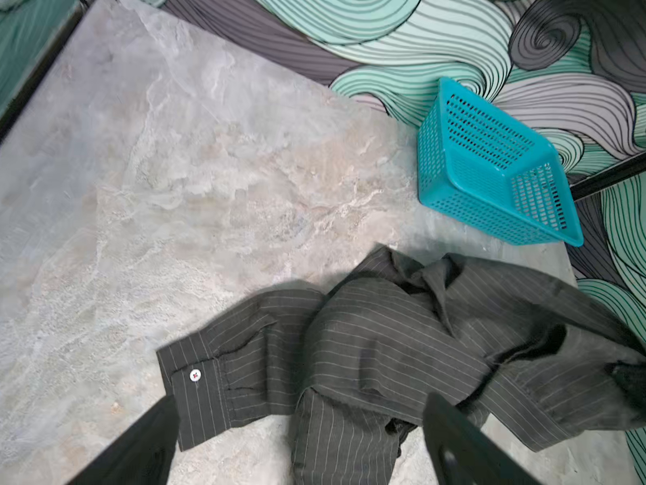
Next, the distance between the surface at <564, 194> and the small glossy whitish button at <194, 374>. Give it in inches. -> 30.4
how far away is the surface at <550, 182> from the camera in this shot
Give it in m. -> 0.658
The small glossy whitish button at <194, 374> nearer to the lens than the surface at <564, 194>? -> yes
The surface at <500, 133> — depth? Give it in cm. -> 66.5
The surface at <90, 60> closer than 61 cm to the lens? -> yes
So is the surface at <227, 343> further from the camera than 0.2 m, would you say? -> yes
